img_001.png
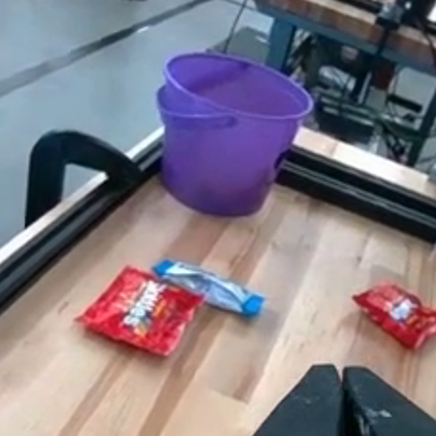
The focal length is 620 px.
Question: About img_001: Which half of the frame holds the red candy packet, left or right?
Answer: left

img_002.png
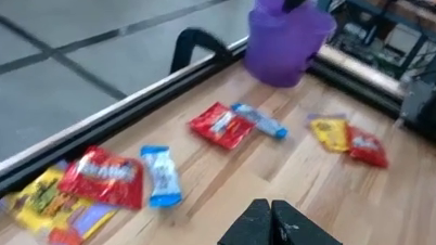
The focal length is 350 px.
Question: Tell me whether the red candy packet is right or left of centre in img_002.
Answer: right

